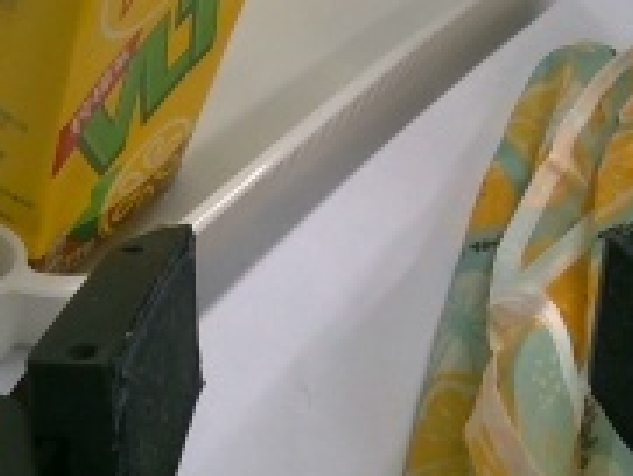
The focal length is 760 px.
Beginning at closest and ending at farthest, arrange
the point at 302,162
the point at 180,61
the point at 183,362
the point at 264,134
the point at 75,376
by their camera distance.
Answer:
the point at 75,376 → the point at 183,362 → the point at 180,61 → the point at 302,162 → the point at 264,134

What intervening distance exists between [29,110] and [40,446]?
7.2 centimetres

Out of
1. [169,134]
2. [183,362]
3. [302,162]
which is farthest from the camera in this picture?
[302,162]

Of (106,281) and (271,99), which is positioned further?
(271,99)

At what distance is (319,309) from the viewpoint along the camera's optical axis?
0.709 feet

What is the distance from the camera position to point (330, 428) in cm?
19.7

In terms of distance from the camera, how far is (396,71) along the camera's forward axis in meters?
0.24

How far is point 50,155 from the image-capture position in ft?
0.44

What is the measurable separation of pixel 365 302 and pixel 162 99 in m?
0.09

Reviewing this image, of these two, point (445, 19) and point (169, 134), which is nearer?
point (169, 134)

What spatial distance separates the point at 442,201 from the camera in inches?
10.18

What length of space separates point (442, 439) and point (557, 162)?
10.1 centimetres

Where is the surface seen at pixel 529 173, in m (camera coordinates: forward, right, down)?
(0.263, 0.074, -0.022)

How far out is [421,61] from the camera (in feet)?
0.86

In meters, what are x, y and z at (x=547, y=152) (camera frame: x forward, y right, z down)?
(0.247, 0.075, -0.027)

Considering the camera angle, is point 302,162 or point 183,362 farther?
point 302,162

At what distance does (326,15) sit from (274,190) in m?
0.10

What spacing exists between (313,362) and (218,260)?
0.04 m

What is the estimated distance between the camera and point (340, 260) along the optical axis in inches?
8.99

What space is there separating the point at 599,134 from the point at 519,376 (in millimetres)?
129

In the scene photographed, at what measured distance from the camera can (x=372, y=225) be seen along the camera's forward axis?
240 mm

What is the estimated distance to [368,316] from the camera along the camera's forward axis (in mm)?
221

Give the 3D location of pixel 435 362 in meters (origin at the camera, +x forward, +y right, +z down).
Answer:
(0.208, 0.033, 0.034)
